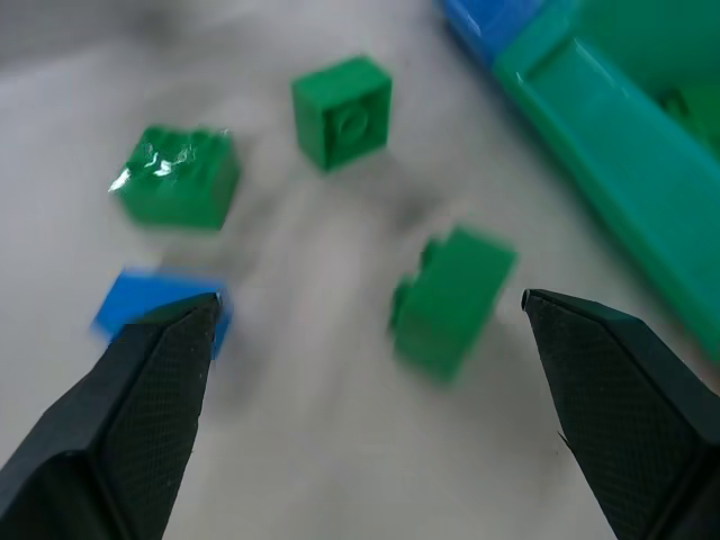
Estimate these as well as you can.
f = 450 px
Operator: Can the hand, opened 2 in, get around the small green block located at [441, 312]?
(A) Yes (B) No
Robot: (A) Yes
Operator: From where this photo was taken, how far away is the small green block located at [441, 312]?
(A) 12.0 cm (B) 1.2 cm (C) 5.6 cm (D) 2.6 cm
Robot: (A) 12.0 cm
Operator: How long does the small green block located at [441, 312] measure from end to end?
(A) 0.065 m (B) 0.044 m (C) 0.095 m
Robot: (B) 0.044 m
